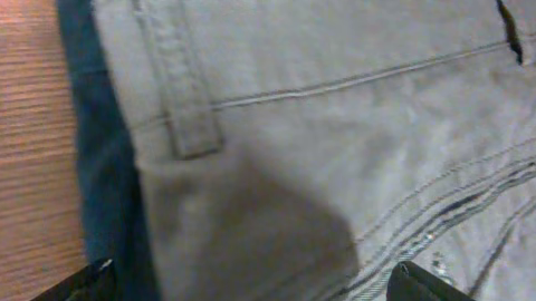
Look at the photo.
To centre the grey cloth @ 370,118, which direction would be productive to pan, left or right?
Right

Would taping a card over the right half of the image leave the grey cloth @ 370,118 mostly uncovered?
No

